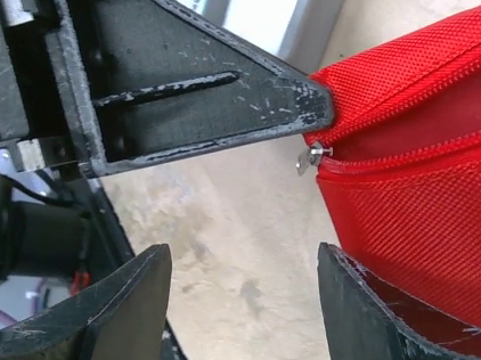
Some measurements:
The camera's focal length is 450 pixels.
Sideways distance, fingertips to the red pouch, in centimetres? -> right by 6.2
From the camera, how far is the red pouch, in centimetres? -> 12.5
